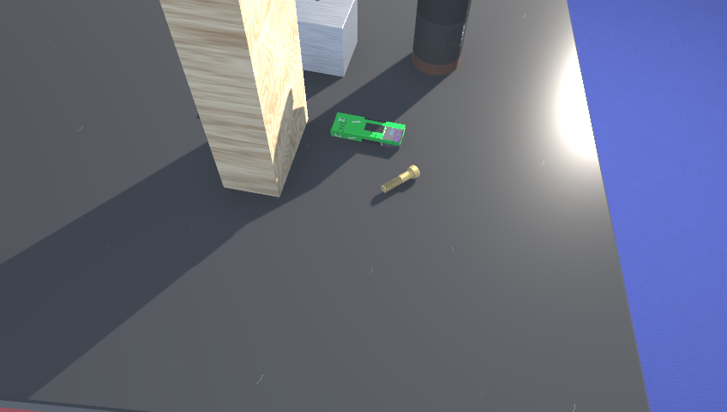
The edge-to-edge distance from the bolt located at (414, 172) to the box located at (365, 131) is 0.029 meters.
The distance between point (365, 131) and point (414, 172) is 0.069 meters.
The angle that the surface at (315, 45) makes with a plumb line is 0 deg.
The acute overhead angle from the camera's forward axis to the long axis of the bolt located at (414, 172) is 54 deg.
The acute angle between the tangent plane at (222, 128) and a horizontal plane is 90 deg.
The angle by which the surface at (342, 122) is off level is 0 deg.
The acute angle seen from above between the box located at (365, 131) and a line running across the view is 14 deg.
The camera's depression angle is 55 deg.
